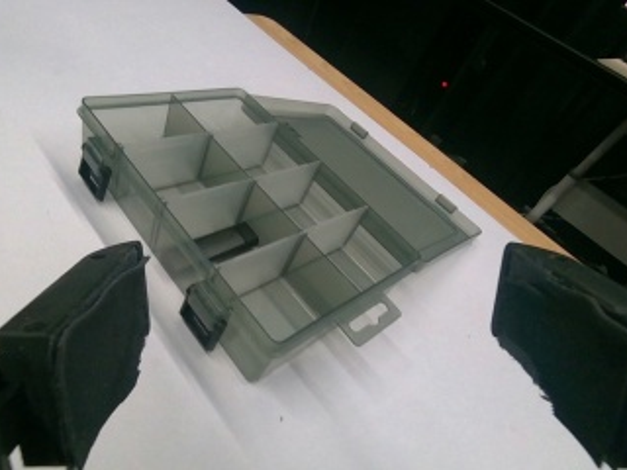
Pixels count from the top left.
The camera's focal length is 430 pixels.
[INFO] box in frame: yes
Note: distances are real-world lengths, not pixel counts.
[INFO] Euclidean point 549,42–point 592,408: 121.8 cm
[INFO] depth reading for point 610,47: 164.3 cm
